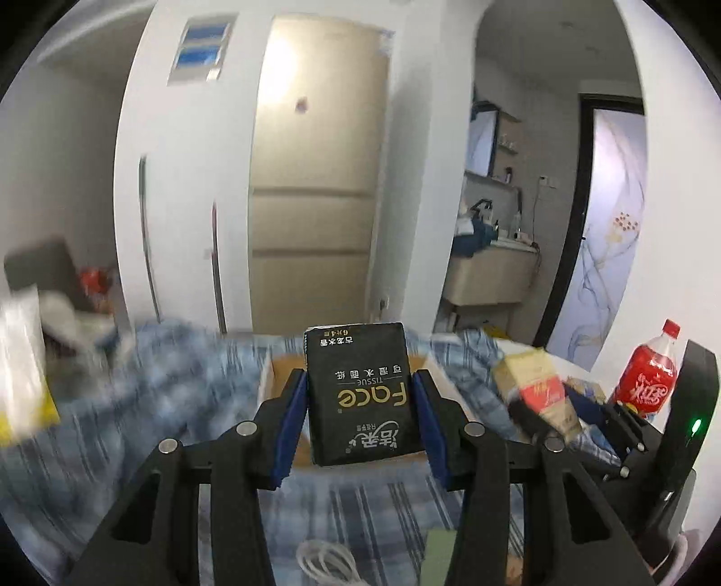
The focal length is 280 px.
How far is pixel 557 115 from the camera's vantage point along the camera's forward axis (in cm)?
136.6

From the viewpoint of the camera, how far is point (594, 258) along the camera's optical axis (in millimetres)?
1388

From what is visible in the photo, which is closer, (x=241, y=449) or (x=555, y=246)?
(x=241, y=449)

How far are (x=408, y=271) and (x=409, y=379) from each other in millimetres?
1344

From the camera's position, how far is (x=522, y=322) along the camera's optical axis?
2023mm

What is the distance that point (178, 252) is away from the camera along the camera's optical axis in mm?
1344

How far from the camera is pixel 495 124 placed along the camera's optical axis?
1.56m

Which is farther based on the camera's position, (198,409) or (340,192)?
(340,192)

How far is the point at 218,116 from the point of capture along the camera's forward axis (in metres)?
1.10

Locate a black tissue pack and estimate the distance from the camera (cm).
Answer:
(360,393), 10.8 cm

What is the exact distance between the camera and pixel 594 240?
1.37 meters

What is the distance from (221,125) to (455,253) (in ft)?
4.93

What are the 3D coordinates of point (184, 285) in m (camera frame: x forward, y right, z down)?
(1.434, -1.069, -0.116)

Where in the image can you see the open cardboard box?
[287, 365]

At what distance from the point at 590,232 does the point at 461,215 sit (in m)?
1.06

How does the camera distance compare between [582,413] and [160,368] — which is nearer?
[582,413]

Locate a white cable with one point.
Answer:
(326, 560)

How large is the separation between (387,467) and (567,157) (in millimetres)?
2287

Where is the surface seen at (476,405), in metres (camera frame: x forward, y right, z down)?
(0.365, 0.171, 0.150)

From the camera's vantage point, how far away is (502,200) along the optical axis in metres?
1.89
